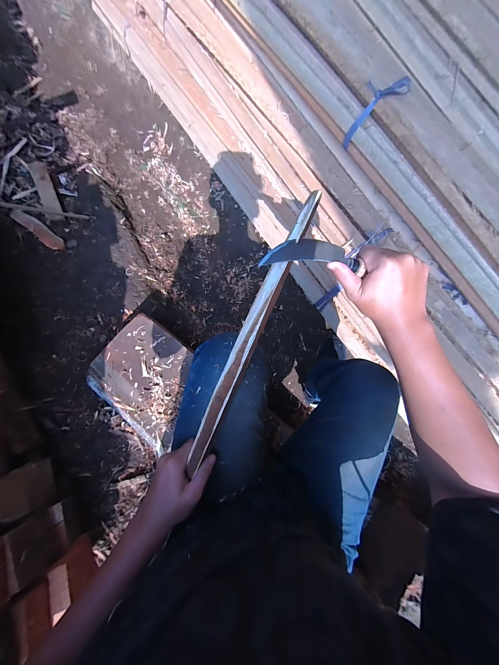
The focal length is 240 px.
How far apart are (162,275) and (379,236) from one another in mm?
814

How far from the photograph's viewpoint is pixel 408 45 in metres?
0.539

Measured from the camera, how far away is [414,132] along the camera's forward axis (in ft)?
1.624

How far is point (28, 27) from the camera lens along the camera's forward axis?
3.802 feet

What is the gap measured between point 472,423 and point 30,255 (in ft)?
4.572

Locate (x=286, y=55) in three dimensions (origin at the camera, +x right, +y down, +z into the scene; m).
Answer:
(0.096, -0.704, 0.607)

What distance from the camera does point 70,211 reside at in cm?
97.9

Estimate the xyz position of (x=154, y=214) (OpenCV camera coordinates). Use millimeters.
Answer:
(-434, -540, 1094)

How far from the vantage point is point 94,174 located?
1040mm

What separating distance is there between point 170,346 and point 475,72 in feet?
3.368

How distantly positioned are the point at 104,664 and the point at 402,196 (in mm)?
806

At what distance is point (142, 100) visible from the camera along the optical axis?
106.8 cm

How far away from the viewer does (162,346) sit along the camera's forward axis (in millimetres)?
806

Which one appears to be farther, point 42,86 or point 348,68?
point 42,86

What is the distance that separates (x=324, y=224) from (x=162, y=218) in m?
0.784

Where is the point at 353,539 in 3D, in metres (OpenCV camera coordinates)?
(0.190, 0.379, 0.423)

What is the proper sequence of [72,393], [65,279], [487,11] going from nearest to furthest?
[487,11]
[72,393]
[65,279]

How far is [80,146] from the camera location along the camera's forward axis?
43.50 inches

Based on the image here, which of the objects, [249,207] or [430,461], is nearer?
[430,461]

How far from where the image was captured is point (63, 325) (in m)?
0.923

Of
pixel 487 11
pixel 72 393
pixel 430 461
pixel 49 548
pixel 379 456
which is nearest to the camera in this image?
pixel 430 461

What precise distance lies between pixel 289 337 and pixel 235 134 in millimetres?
709

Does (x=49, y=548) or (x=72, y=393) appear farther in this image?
(x=72, y=393)
